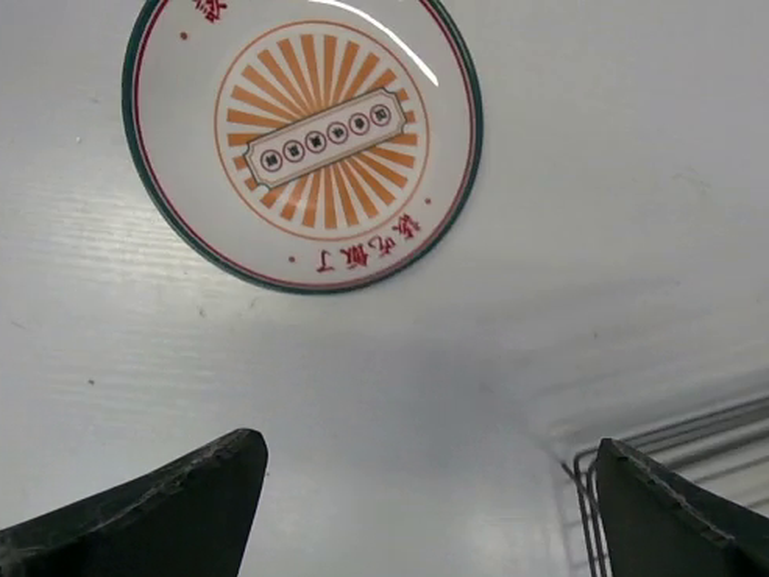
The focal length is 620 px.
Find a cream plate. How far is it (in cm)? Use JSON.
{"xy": [303, 133], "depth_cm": 32.1}
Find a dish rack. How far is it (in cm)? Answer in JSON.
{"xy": [768, 453], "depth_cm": 42.3}
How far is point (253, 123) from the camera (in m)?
0.32
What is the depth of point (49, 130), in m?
0.30
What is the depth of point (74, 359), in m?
0.32
